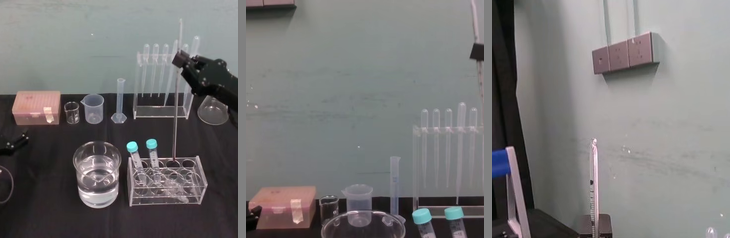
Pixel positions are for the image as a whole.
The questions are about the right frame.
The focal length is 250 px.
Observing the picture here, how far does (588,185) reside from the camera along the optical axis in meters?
1.124

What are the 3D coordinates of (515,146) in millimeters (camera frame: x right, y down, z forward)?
(-404, 115, 1022)

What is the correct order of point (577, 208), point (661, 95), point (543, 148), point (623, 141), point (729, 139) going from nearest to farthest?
point (729, 139)
point (661, 95)
point (623, 141)
point (577, 208)
point (543, 148)

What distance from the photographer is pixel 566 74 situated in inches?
45.14

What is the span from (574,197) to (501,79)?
657 mm

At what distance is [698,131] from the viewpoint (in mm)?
727

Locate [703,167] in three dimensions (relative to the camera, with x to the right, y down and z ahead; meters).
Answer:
(0.253, 0.135, 0.726)

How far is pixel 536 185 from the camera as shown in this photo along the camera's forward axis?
151.5 centimetres

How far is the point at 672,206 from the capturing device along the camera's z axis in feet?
2.665

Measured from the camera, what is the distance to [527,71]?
1.413 m

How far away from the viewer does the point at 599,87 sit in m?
0.992

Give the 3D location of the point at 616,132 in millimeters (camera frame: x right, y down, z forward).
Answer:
(18, 52, 955)

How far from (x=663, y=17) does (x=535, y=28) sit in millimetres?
773

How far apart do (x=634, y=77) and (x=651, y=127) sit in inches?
6.91

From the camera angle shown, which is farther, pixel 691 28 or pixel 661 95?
pixel 661 95

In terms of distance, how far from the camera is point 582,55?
104.7 cm

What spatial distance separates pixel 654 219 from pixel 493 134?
0.696 m

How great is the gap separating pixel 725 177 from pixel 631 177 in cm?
33.3

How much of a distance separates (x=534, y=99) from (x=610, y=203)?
2.381 feet

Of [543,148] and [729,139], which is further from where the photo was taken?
[543,148]

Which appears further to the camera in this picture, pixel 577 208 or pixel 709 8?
pixel 577 208

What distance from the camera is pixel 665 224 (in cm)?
84.0

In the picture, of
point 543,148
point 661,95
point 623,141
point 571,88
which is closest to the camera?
point 661,95
